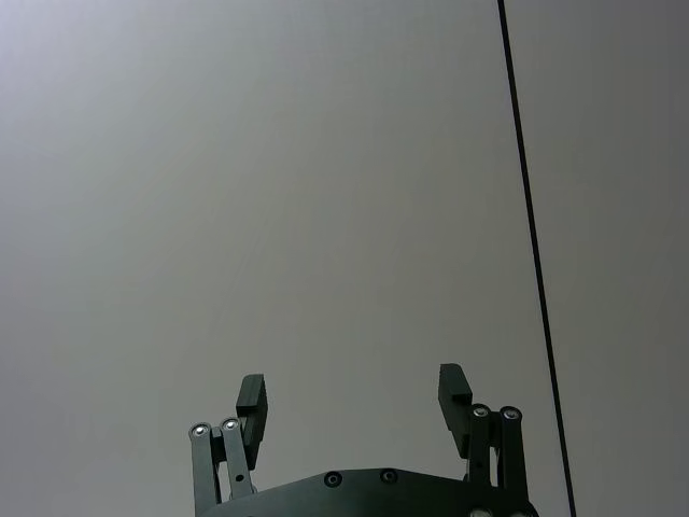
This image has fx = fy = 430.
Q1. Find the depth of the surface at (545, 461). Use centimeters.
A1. 34.7 centimeters

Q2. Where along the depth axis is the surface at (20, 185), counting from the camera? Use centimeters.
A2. 49.1 centimeters

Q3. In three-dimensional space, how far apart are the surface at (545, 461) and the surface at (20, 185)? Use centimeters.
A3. 61.6 centimeters

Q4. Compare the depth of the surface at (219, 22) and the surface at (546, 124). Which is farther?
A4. the surface at (219, 22)

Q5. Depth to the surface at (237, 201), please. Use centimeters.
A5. 39.8 centimeters

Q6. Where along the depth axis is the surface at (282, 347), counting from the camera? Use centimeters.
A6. 40.9 centimeters

